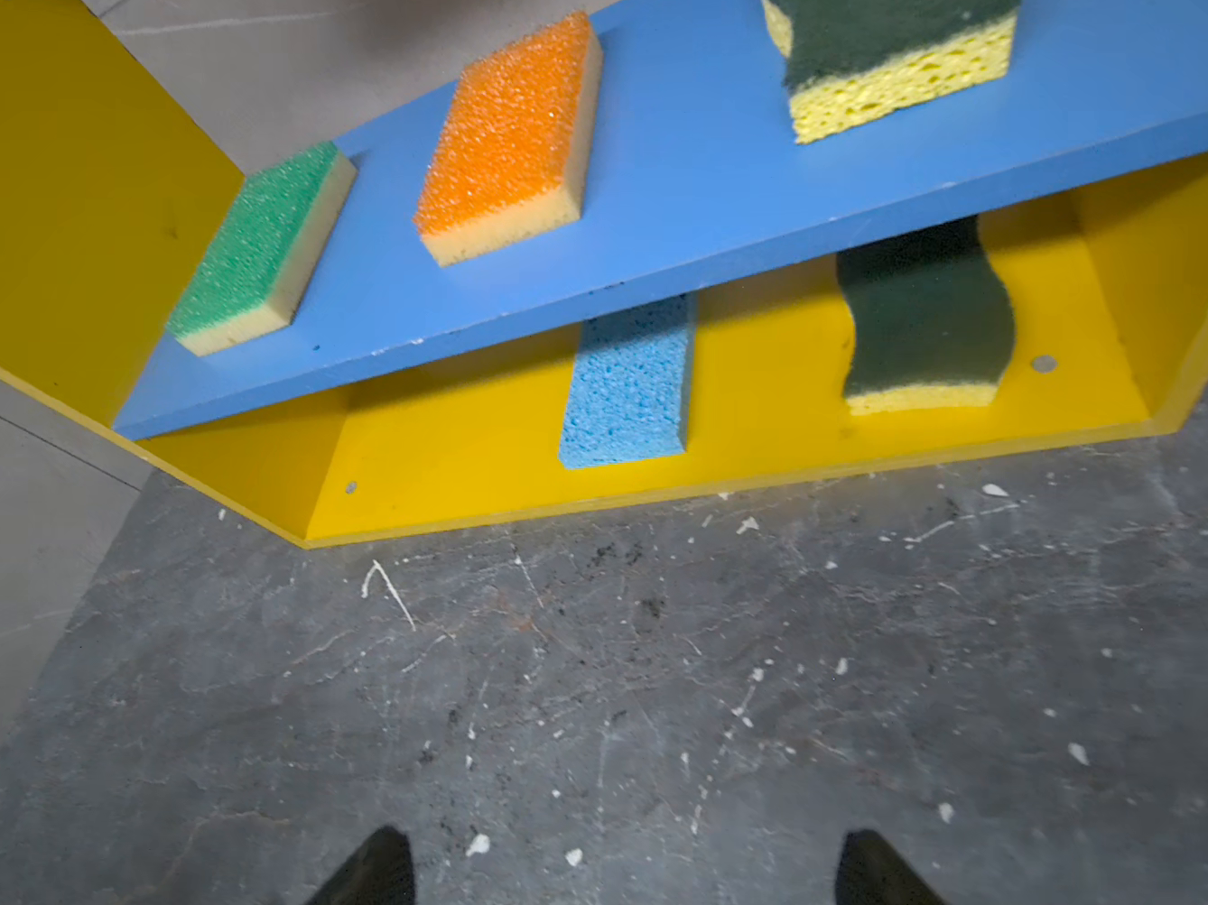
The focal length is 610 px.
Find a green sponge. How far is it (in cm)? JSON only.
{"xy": [238, 302], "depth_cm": 29.3}
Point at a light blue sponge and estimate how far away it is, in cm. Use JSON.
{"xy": [624, 420], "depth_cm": 34.5}
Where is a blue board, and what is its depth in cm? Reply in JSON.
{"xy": [1160, 66], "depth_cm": 16.4}
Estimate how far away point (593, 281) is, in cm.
22.1
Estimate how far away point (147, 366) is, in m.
0.348
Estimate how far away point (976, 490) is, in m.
0.276
